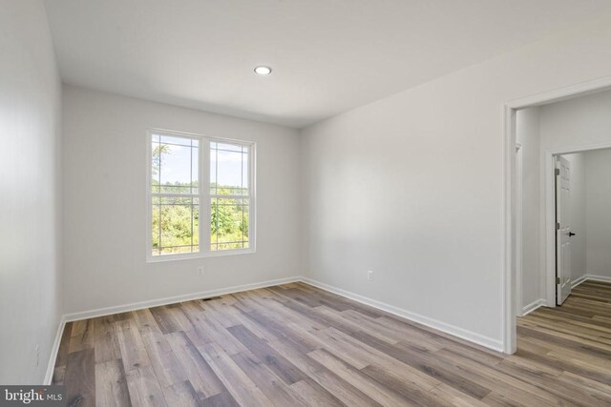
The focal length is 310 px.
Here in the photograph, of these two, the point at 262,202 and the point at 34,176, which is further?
the point at 262,202

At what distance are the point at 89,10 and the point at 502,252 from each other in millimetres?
3744

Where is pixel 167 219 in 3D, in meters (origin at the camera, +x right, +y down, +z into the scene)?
(-1.87, 0.22, 4.13)

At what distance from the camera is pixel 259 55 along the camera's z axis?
2752mm

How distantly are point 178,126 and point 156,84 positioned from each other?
0.80m

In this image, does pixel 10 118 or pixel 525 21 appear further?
pixel 525 21

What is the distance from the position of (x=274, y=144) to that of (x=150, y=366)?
139 inches

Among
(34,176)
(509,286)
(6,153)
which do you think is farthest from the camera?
(509,286)

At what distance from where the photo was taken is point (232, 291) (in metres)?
4.57

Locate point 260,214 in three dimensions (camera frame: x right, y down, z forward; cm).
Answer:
(-73, 18, 490)

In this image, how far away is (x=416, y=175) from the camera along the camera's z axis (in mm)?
3428

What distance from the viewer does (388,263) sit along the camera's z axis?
12.3ft

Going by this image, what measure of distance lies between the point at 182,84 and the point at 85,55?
0.89m

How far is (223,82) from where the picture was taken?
3.33 m

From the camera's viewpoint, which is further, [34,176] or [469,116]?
[469,116]

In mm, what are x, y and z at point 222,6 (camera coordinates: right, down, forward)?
(-561, -1343, 2076)

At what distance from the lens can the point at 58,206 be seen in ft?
9.88

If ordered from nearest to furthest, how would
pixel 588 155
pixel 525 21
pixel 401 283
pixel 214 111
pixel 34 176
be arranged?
pixel 34 176
pixel 525 21
pixel 401 283
pixel 214 111
pixel 588 155

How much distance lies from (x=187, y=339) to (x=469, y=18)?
142 inches

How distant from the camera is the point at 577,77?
7.53 ft

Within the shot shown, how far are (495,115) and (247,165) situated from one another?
3405 mm

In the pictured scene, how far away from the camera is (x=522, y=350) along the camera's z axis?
8.88 feet

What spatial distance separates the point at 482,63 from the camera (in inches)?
112
